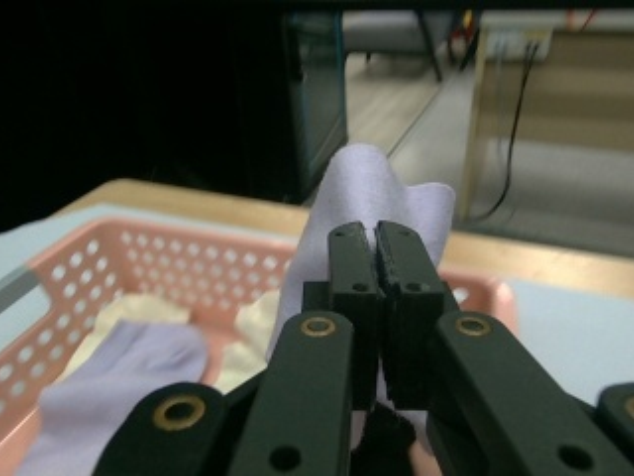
**Question:** The spot at pixel (399, 342) is it farther from camera than the spot at pixel (308, 32)?
**Answer:** no

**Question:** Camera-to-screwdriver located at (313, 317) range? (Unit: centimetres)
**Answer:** no screwdriver in view

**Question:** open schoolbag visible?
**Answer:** no

**Question:** 20 cm — is the basket located at (105, 260) closer than that to the camera?
**Answer:** no

**Question:** Is the spot at pixel (535, 159) further back in the scene than the spot at pixel (409, 133)?
**Answer:** no

